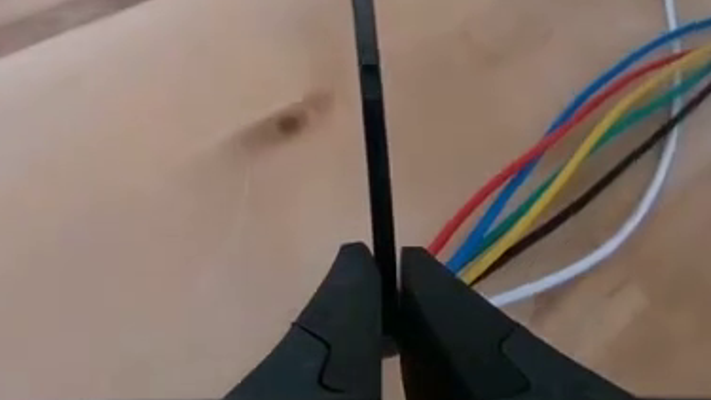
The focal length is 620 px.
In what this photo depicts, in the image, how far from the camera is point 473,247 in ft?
0.474

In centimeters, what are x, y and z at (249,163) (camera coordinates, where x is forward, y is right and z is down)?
(14.2, -2.5, -0.8)

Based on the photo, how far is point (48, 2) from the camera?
150 millimetres

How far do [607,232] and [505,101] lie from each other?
0.141 ft

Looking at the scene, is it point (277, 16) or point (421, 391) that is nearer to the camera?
point (421, 391)

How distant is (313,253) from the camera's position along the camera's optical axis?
136mm

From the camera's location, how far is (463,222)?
14.7 centimetres

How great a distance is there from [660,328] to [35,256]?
0.139m

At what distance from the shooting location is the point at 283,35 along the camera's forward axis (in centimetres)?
16.1

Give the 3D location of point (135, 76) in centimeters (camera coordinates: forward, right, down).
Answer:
(14.6, -5.4, -3.0)

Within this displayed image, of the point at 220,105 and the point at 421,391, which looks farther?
the point at 220,105

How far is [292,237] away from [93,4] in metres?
0.081

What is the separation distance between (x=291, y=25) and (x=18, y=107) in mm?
70

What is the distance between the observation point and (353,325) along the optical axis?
0.242 ft

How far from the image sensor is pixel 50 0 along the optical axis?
151mm

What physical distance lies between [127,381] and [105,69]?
7.4 centimetres

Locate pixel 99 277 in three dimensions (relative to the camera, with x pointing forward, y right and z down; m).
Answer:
(0.124, -0.052, 0.016)

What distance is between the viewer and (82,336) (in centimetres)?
11.8

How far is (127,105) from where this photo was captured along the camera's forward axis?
0.142 meters

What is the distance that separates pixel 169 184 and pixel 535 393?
0.098 m

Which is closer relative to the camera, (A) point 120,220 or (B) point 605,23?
(A) point 120,220

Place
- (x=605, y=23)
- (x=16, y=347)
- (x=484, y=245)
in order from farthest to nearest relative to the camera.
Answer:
(x=605, y=23) > (x=484, y=245) > (x=16, y=347)

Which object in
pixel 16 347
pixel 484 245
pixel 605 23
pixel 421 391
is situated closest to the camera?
pixel 421 391
